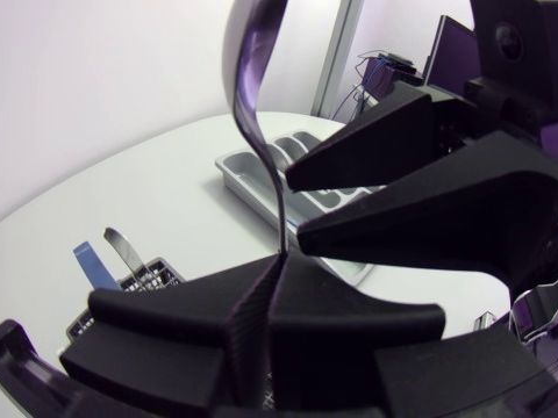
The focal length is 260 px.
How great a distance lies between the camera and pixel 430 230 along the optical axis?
0.244 ft

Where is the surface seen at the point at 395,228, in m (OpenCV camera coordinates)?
(0.036, 0.006, 0.076)

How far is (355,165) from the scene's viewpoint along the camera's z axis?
0.115 metres

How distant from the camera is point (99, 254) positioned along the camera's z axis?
1.237 feet

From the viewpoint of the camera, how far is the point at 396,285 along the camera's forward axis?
0.433 metres

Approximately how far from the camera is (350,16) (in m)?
0.653

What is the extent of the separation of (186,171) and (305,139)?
12.31 inches

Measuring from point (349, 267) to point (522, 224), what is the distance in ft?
1.334

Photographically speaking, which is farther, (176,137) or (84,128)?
(176,137)

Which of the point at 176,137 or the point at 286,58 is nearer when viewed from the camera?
the point at 176,137

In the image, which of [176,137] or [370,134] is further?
[176,137]

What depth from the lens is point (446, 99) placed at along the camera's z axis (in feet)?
0.332

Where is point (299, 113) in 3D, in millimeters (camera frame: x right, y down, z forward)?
(97, -474, 1242)

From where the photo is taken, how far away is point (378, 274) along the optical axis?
0.447 m

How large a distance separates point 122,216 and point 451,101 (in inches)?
20.59

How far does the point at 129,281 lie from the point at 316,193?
1.347ft

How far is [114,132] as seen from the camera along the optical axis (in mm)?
559

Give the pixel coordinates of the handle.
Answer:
(280, 202)
